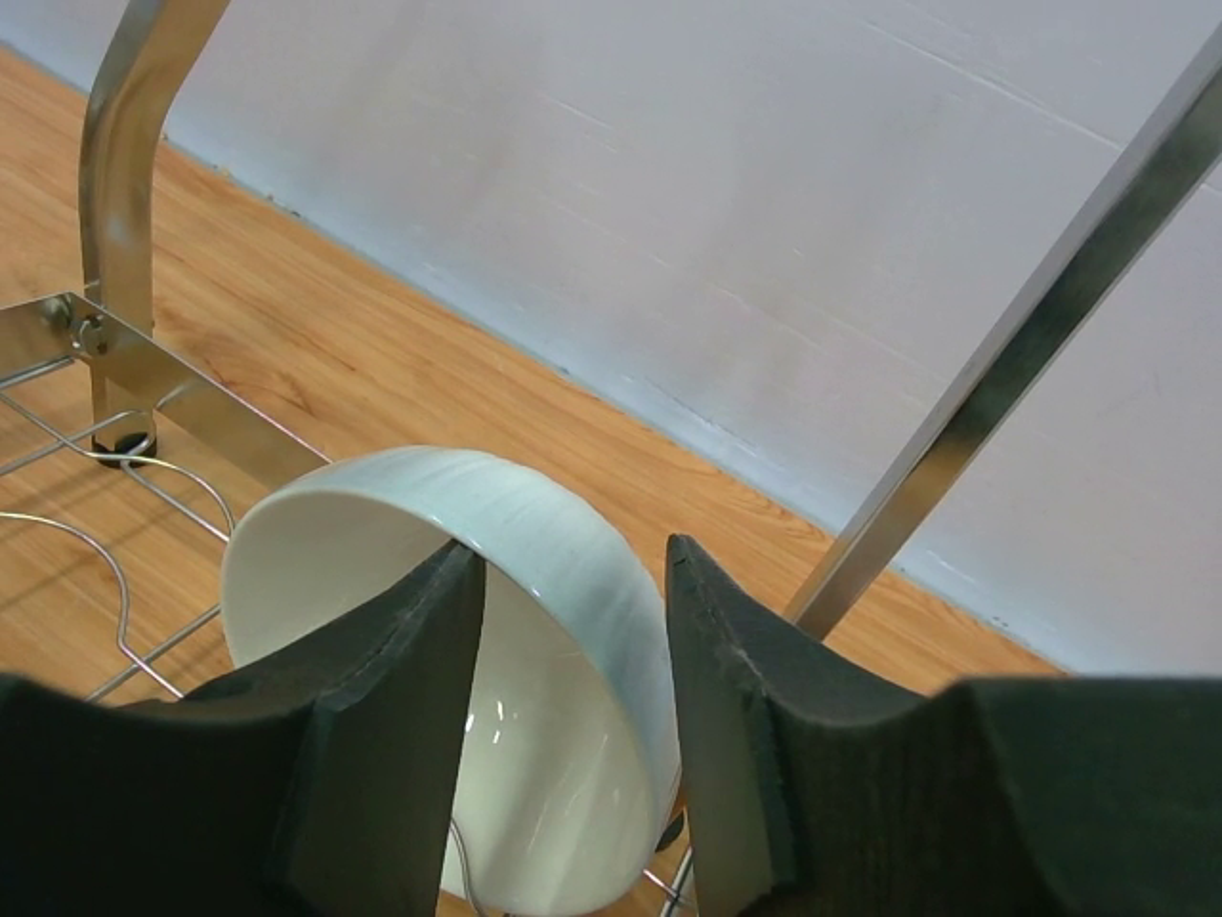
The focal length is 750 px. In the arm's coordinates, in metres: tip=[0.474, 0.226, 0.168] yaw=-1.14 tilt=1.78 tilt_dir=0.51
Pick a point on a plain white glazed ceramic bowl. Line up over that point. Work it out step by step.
Plain white glazed ceramic bowl: pixel (569, 746)
Spot straight below the gripper: (573, 551)
Gap right in the picture ~ 0.020 m
Gap up in the picture ~ -0.002 m
Picture right, in the arm's axes = (cos(yaw), sin(yaw)) = (cos(-1.14), sin(-1.14)) = (0.418, -0.909)
Picture up, in the arm's axes = (-sin(yaw), cos(yaw)) = (0.909, 0.418)
Move = gap right * picture right + gap up * picture up = 0.020 * (0.418, -0.909) + (-0.002) * (0.909, 0.418) = (0.007, -0.019) m
Target = tip + move = (0.474, 0.226) + (0.007, -0.019) = (0.481, 0.207) m
Length of the move = sqrt(0.007**2 + (-0.019)**2) = 0.02025 m
Lined up already (within 0.02 m)? 0.02025 >= 0.02, so no
